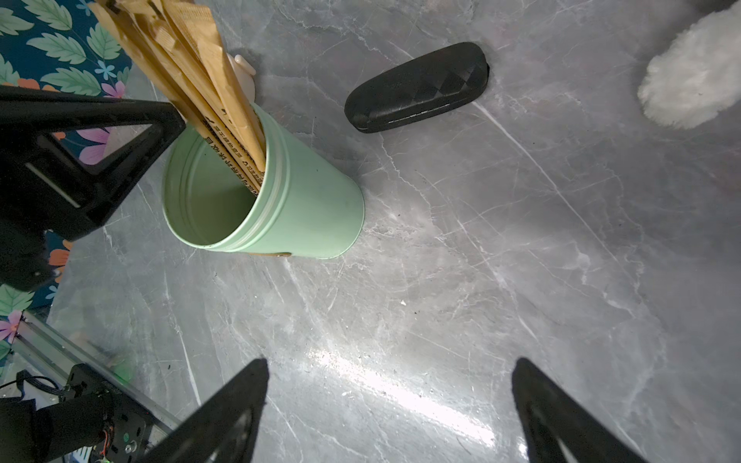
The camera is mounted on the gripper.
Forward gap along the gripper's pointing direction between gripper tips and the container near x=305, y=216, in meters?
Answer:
0.131 m
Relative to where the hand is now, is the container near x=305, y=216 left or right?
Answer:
Left
